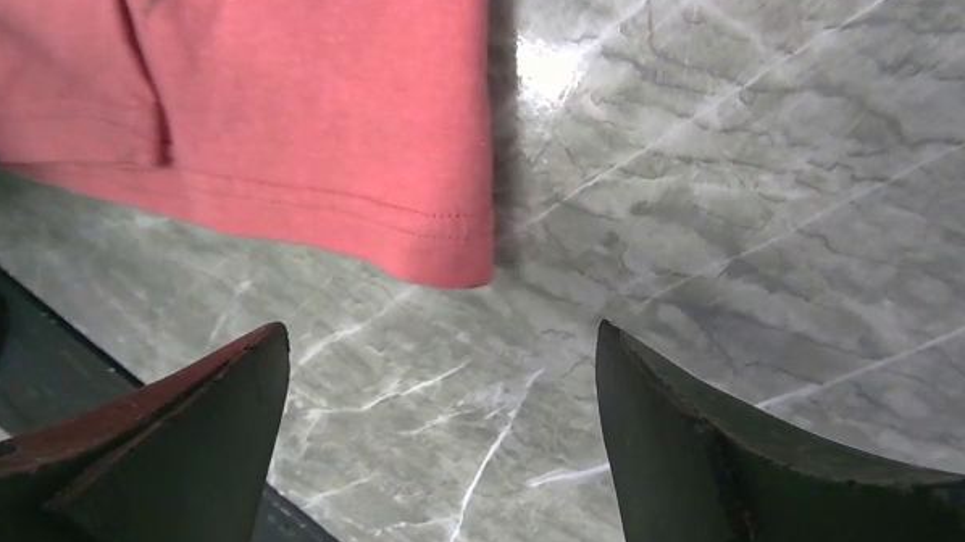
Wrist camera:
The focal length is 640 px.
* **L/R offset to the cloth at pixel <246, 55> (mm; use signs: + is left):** +62
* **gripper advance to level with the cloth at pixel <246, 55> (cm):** 9.1
